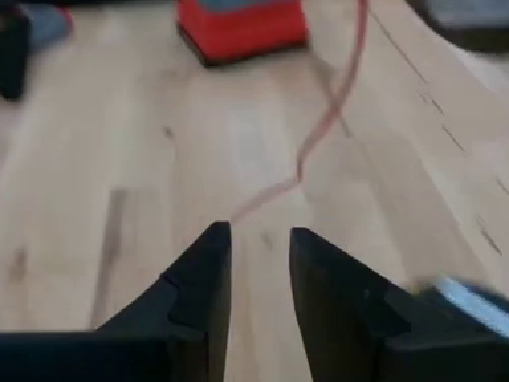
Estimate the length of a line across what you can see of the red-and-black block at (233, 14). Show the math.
Actual size ≈ 12.9 cm
Edge pixels: (178, 26), (299, 0)
Size in pixels = √((299 − 178)² + (26 − 0)²) = 124 px
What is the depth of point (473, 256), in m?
0.243
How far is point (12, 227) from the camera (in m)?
0.282
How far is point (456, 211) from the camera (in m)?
0.267
